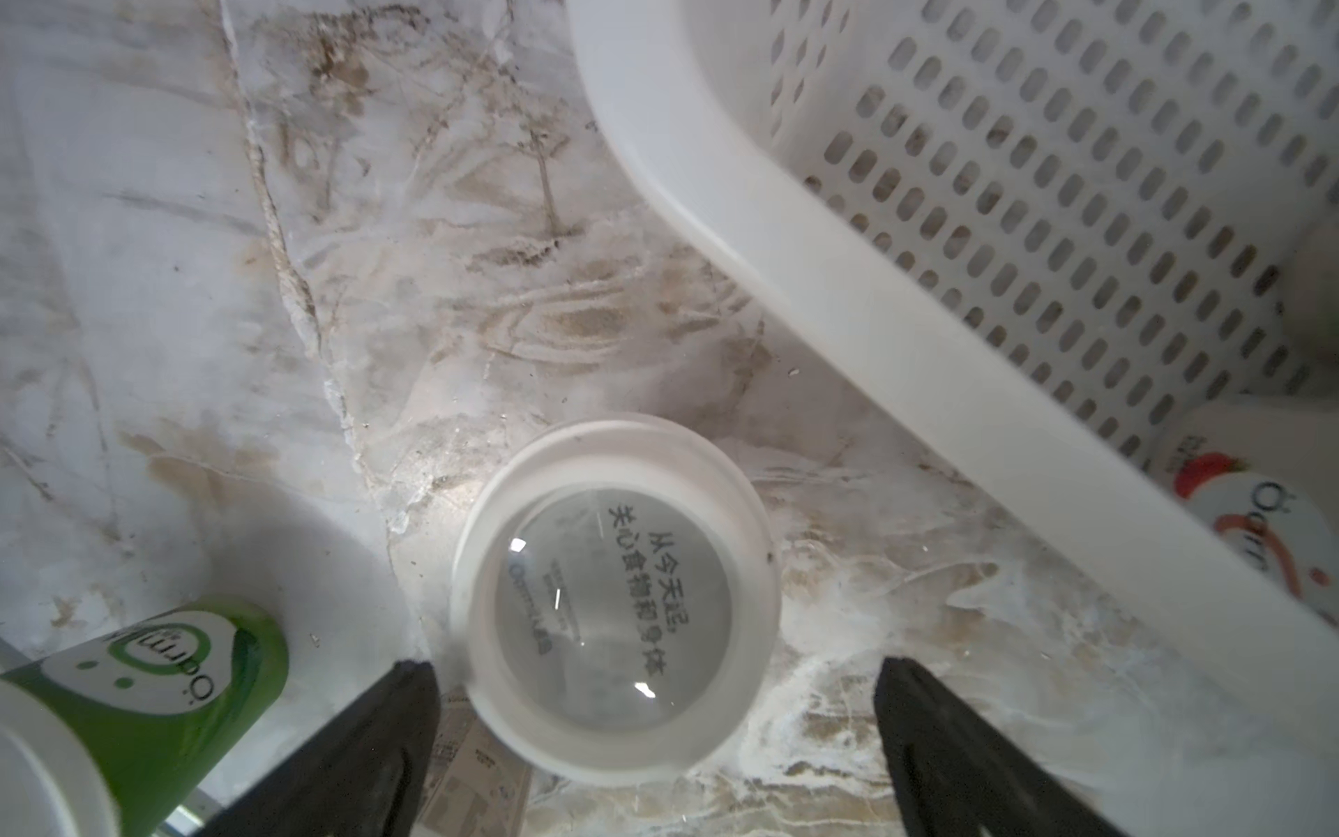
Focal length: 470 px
Query: How wide does the hand have to open to take the white-lidded yogurt cup at (615, 600), in centimeters? Reply in plain English.
Result: The real-world width of the white-lidded yogurt cup at (615, 600) is close to 6.6 centimetres.
Query: How far would I have to move to get from the green-sided cup at (152, 688) to the white-lidded yogurt cup at (615, 600) in a straight line, in centimeters? Reply in plain English.
Result: The green-sided cup at (152, 688) and the white-lidded yogurt cup at (615, 600) sit about 14.4 centimetres from each other.
Query: depth from camera for the green-sided cup at (152, 688)
(Unit: centimeters) Reply in plain English.
Result: The green-sided cup at (152, 688) sits 13.5 centimetres from the camera.
Query: How far does the camera sit from the white-lidded yogurt cup at (615, 600), in centimeters? Reply in plain English.
Result: Relative to the camera, the white-lidded yogurt cup at (615, 600) sits at a depth of 10.4 centimetres.
